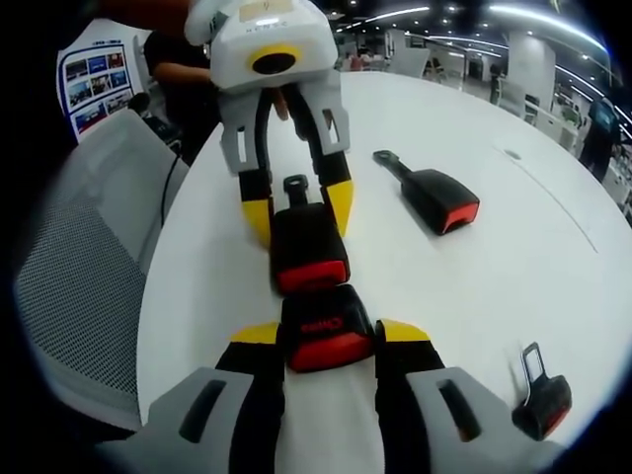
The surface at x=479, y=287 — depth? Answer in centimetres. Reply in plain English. Estimated at 12.4 cm.
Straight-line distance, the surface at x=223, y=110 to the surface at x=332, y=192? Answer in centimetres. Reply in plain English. Best guess: 10.5 cm.
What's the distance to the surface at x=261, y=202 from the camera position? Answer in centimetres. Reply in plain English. It's about 15.2 cm away.
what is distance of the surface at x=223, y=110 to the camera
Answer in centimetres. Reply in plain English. Roughly 12.1 cm from the viewpoint.
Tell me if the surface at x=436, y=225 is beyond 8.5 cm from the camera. Yes
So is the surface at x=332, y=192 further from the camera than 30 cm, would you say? No
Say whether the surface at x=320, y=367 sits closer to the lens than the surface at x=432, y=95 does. Yes
